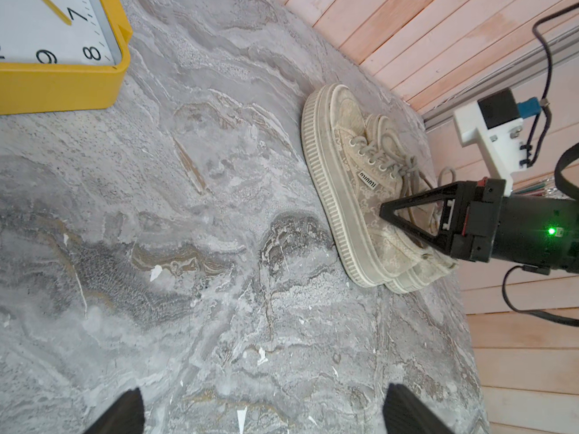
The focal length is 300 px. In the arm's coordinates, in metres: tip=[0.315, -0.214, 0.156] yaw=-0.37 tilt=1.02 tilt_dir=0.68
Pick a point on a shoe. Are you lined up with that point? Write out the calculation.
Shoe: pixel (356, 177)
Going straight down, the gripper lands at: (132, 374)
Error right in the picture ≈ 0.215 m
Error up in the picture ≈ 0.194 m
Picture right, in the arm's axes = (cos(yaw), sin(yaw)) = (cos(-0.37), sin(-0.37)) = (0.932, -0.362)
Picture up, in the arm's axes = (-sin(yaw), cos(yaw)) = (0.362, 0.932)
Move = error right · picture right + error up · picture up = 0.215 · (0.932, -0.362) + 0.194 · (0.362, 0.932) = (0.271, 0.103) m
Target = tip + move = (0.315, -0.214) + (0.271, 0.103) = (0.586, -0.111) m
Distance to move = √(0.271² + 0.103²) = 0.290 m
Lined up (within 0.02 m)? 0.290 ≥ 0.02, so no
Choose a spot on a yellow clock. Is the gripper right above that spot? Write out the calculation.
Yellow clock: pixel (26, 27)
Going straight down, the gripper lands at: (132, 374)
Error right in the picture ≈ -0.099 m
Error up in the picture ≈ 0.185 m
Picture right, in the arm's axes = (cos(yaw), sin(yaw)) = (cos(-0.37), sin(-0.37)) = (0.932, -0.362)
Picture up, in the arm's axes = (-sin(yaw), cos(yaw)) = (0.362, 0.932)
Move = error right · picture right + error up · picture up = -0.099 · (0.932, -0.362) + 0.185 · (0.362, 0.932) = (-0.025, 0.208) m
Target = tip + move = (0.315, -0.214) + (-0.025, 0.208) = (0.290, -0.006) m
Distance to move = √((-0.025)² + 0.208²) = 0.209 m
Lined up (within 0.02 m)? 0.209 ≥ 0.02, so no
